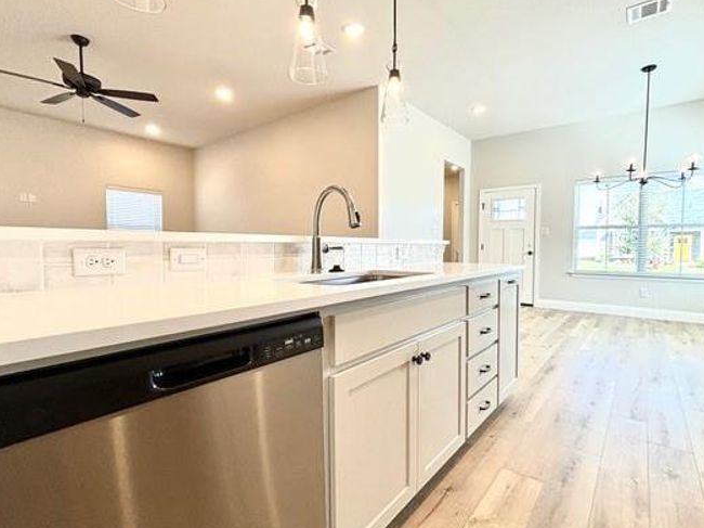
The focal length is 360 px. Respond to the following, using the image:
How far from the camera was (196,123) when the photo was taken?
561 cm

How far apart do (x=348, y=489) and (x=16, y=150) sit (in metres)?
6.60

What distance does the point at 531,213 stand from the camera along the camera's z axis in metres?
5.48

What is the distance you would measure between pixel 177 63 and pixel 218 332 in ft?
12.9

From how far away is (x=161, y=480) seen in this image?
66 centimetres

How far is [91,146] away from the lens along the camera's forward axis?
5.93 m

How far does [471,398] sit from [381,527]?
0.74 metres

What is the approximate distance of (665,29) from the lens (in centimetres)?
271

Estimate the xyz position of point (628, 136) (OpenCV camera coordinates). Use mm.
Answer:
(3770, -1735, 4589)

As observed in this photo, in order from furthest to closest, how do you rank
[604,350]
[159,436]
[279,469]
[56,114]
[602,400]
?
1. [56,114]
2. [604,350]
3. [602,400]
4. [279,469]
5. [159,436]

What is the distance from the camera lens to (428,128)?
4852mm

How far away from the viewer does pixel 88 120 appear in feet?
18.6

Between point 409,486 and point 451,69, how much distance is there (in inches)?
144

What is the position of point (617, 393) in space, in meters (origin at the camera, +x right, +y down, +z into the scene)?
(1.82, 0.88, 2.33)

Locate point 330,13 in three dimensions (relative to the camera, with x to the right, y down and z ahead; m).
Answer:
(-0.15, -1.89, 2.72)

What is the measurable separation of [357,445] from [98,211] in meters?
6.58

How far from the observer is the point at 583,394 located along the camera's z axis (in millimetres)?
2340

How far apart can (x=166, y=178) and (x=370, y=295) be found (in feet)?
22.7

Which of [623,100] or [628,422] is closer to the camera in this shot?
[628,422]

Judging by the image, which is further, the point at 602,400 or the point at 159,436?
the point at 602,400

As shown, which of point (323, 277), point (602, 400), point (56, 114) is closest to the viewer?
point (323, 277)

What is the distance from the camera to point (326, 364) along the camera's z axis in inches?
38.6

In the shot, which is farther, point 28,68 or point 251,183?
point 251,183
